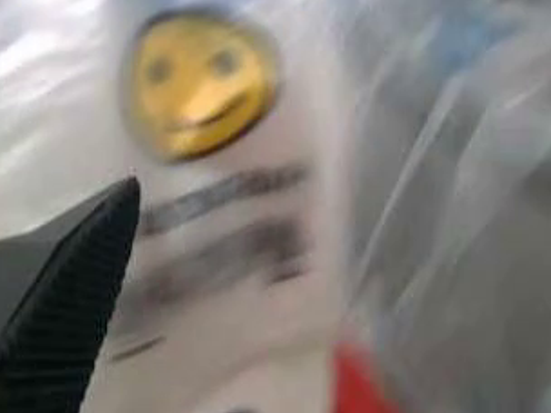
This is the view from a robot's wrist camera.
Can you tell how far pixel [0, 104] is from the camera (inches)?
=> 14.9 inches
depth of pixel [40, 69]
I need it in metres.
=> 0.386 metres
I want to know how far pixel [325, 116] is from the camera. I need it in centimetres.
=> 50.8 centimetres
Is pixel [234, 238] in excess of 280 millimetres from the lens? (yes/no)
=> yes
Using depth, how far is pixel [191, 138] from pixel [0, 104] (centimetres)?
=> 13.0 centimetres
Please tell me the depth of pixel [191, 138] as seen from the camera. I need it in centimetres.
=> 45.1 centimetres
